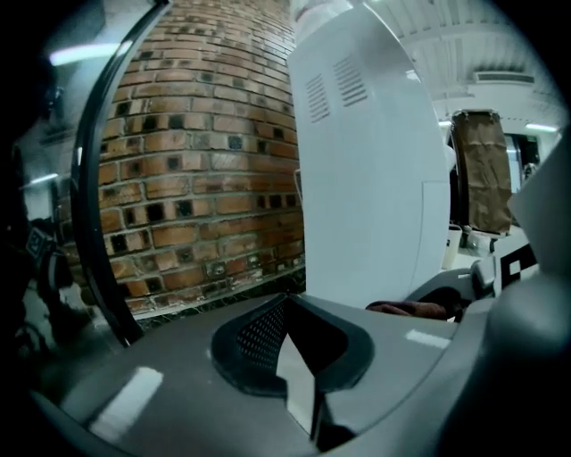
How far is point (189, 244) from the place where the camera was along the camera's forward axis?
310mm

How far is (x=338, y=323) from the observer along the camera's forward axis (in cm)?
6.1

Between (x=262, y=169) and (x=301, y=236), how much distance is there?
0.936 ft

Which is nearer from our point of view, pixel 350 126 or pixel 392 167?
pixel 392 167

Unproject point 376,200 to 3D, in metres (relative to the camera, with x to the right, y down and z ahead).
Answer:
(0.145, -0.044, 0.187)

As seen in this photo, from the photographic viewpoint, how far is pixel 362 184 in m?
0.200

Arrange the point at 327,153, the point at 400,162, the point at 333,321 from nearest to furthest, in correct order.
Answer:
1. the point at 333,321
2. the point at 400,162
3. the point at 327,153

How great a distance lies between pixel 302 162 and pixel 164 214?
0.357 m

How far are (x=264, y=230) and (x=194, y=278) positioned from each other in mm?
252

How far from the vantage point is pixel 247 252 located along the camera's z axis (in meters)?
0.406

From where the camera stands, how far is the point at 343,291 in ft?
0.865

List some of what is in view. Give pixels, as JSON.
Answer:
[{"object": "cloth", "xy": [409, 309]}]

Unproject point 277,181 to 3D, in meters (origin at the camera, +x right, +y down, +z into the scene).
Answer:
(-0.026, -0.156, 0.439)

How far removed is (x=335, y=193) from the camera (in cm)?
24.6

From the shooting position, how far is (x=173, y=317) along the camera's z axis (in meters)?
0.272

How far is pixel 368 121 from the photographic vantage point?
0.162 m

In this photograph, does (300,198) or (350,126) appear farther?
(300,198)

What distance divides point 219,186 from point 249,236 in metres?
0.168
